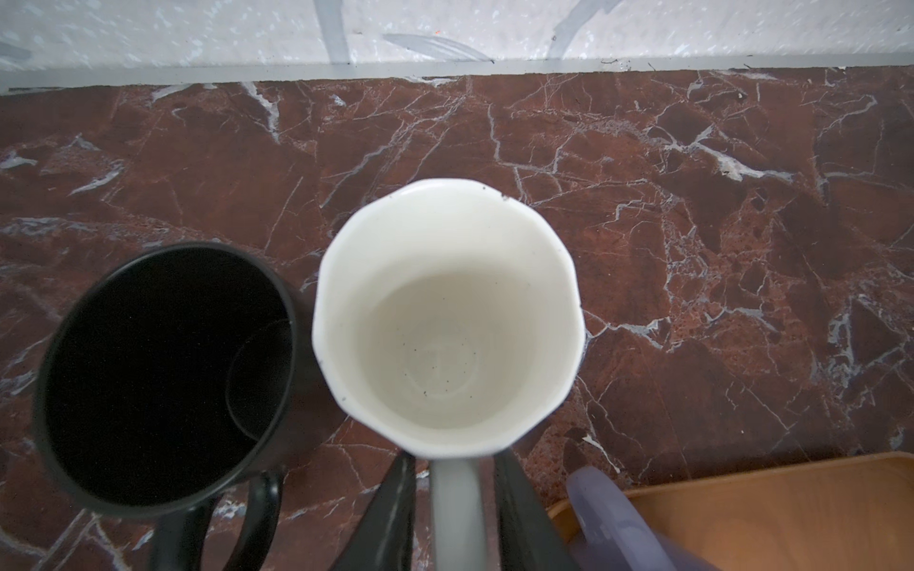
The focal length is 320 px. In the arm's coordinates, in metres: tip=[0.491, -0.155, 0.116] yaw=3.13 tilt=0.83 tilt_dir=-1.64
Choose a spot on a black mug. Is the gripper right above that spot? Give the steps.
Black mug: pixel (182, 393)
Spot straight below the gripper: (452, 469)
Gap right in the image ≈ -0.126 m
Gap up in the image ≈ 0.024 m
Image right, in the arm's axes = (cos(yaw), sin(yaw)) = (cos(3.13), sin(3.13)) = (-1.000, 0.012)
Image up, in the arm's axes = (-sin(yaw), cos(yaw)) = (-0.012, -1.000)
Move = gap right × image right + gap up × image up = -0.126 × (-1.000, 0.012) + 0.024 × (-0.012, -1.000) = (0.126, -0.026) m
Goal = tip + move = (0.491, -0.155) + (0.126, -0.026) = (0.617, -0.181) m
Length of the move = √(0.126² + (-0.026)²) = 0.129 m
Lined up (within 0.02 m)? 0.129 ≥ 0.02, so no
